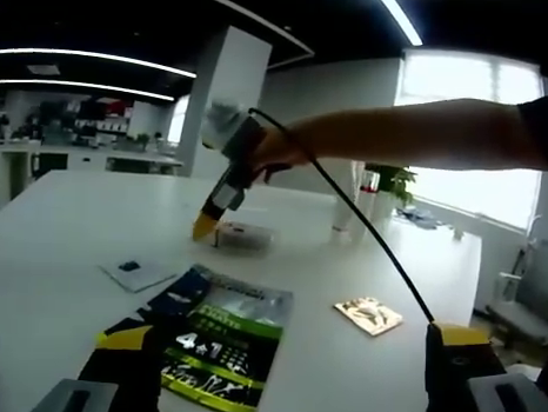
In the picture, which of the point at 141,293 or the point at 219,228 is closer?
the point at 141,293

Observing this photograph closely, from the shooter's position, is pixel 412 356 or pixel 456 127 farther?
pixel 456 127

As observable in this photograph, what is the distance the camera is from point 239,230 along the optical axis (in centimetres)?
37.1

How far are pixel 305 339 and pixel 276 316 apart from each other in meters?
0.035

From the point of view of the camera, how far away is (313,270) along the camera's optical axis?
344 mm

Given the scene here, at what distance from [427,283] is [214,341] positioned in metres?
0.365

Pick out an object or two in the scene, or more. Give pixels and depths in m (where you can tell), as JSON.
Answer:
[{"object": "green magazine", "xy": [216, 341], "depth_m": 0.159}, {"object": "bench", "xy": [32, 238]}, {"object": "small card", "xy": [367, 314], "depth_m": 0.235}]

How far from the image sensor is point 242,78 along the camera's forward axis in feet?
9.143

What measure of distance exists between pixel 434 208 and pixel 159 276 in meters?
2.401

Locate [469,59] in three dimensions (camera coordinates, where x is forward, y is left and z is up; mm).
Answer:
(1671, -2029, 1596)

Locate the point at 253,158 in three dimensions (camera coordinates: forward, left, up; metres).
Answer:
(0.322, 0.027, 0.062)

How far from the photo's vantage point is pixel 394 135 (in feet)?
0.772

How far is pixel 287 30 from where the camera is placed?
2.527m

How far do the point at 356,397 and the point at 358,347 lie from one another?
5.9cm

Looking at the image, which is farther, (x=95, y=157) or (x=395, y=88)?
(x=395, y=88)

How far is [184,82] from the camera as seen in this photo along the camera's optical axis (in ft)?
15.332

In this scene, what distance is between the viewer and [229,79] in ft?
8.845

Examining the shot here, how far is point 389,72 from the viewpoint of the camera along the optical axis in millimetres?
2323
